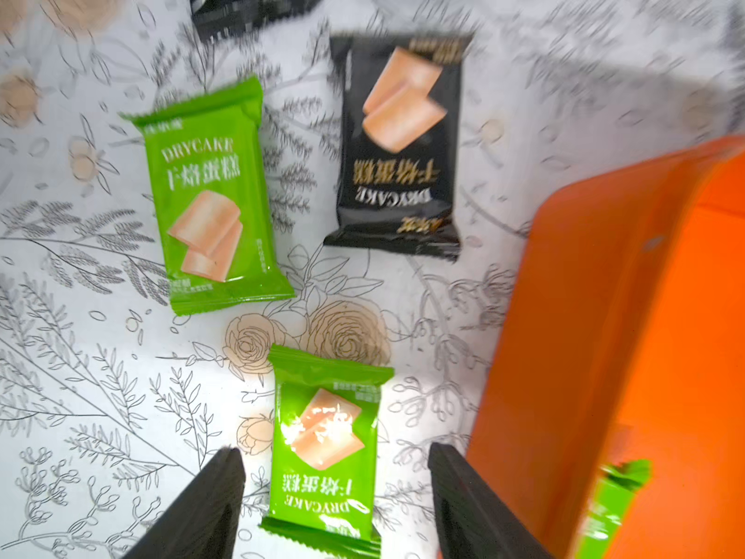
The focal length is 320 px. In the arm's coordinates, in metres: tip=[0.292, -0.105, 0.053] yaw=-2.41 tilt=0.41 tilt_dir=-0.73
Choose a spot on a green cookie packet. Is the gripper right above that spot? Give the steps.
Green cookie packet: pixel (326, 391)
Spot straight below the gripper: (335, 409)
Offset right in the image: about -0.003 m
Offset up in the image: about 0.007 m
Image right, in the arm's axes = (cos(yaw), sin(yaw)) = (cos(-2.41), sin(-2.41)) = (-0.744, -0.668)
Image up, in the arm's axes = (-sin(yaw), cos(yaw)) = (0.668, -0.744)
Move = offset right * image right + offset up * image up = -0.003 * (-0.744, -0.668) + 0.007 * (0.668, -0.744) = (0.007, -0.003) m
Target = tip + move = (0.292, -0.105) + (0.007, -0.003) = (0.299, -0.108) m
Distance to move = sqrt(0.007^2 + (-0.003)^2) = 0.008 m
Lined up (within 0.02 m)? 0.008 < 0.02, so yes
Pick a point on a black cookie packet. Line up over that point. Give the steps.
Black cookie packet: pixel (401, 72)
Spot straight below the gripper: (335, 409)
Offset right in the image: about 0.025 m
Offset up in the image: about 0.120 m
Image right, in the arm's axes = (cos(yaw), sin(yaw)) = (cos(-2.41), sin(-2.41)) = (-0.744, -0.668)
Image up, in the arm's axes = (-sin(yaw), cos(yaw)) = (0.668, -0.744)
Move = offset right * image right + offset up * image up = 0.025 * (-0.744, -0.668) + 0.120 * (0.668, -0.744) = (0.062, -0.106) m
Target = tip + move = (0.292, -0.105) + (0.062, -0.106) = (0.354, -0.211) m
Distance to move = sqrt(0.062^2 + (-0.106)^2) = 0.123 m
Lined up before the move (within 0.02 m)? 0.123 >= 0.02, so no
